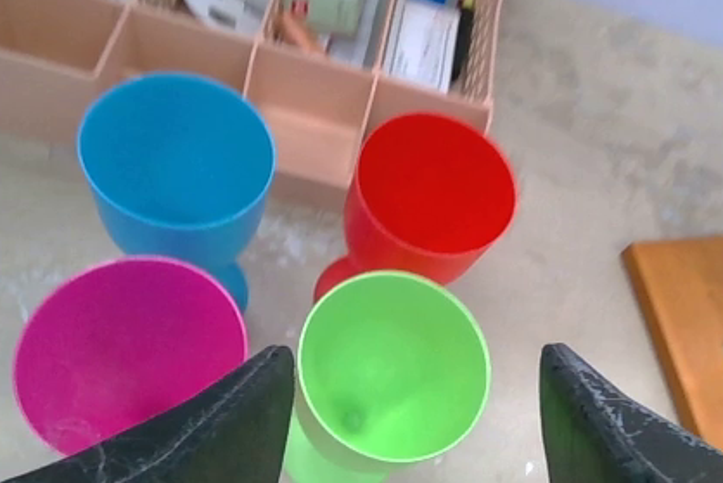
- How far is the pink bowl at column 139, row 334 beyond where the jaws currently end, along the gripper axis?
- about 9.5 cm
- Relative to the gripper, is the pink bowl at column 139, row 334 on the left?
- yes
